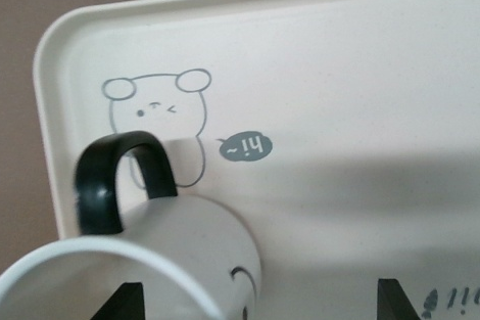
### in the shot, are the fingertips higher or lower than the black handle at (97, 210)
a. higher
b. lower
b

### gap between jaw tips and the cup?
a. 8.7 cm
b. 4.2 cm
b

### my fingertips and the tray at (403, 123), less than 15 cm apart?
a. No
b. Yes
b

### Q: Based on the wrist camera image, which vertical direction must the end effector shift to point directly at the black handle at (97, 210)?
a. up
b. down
a

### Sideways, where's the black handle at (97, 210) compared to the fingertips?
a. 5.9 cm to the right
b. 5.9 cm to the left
b

